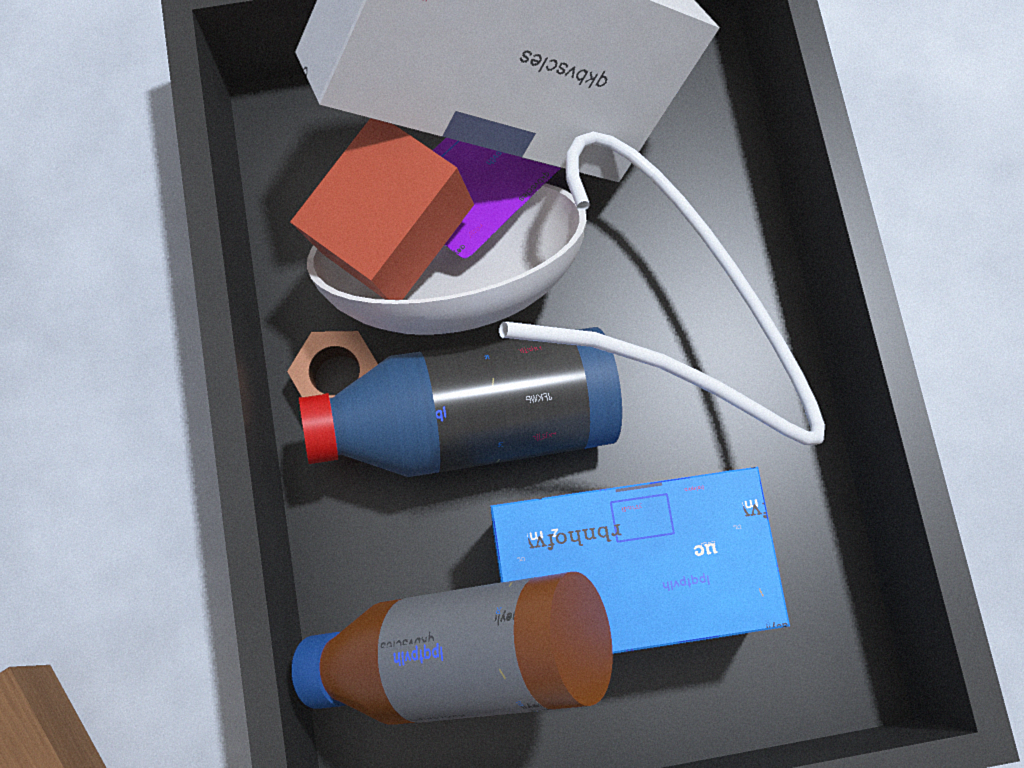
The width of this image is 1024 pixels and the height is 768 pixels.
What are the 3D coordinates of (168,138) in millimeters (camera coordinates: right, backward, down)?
(-179, -579, -128)

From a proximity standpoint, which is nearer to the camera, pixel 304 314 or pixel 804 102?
pixel 804 102

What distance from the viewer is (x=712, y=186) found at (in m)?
0.573

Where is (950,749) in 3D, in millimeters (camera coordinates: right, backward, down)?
(174, -443, 145)

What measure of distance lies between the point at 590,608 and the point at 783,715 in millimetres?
152

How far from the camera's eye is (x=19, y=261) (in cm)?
56.4

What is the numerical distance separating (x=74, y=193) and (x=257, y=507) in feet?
0.713

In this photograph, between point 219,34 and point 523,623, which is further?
point 219,34

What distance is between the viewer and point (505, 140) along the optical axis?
496 mm

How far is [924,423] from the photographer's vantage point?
47.2cm

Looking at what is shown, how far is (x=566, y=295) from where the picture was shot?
55.9 centimetres

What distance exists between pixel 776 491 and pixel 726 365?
0.217 ft

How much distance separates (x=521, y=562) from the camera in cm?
45.6

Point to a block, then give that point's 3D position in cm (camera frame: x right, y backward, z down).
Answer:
(385, 209), at (-5.4, -47.3, -7.4)

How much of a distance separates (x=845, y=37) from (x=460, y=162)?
224mm

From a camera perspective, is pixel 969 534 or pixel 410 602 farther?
pixel 969 534

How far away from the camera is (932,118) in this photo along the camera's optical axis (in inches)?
23.07

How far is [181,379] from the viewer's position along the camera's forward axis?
551 mm
